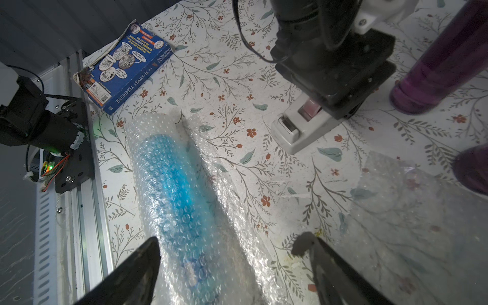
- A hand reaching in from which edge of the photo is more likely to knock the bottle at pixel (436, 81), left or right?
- Right.
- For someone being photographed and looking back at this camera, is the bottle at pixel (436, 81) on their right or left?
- Left.
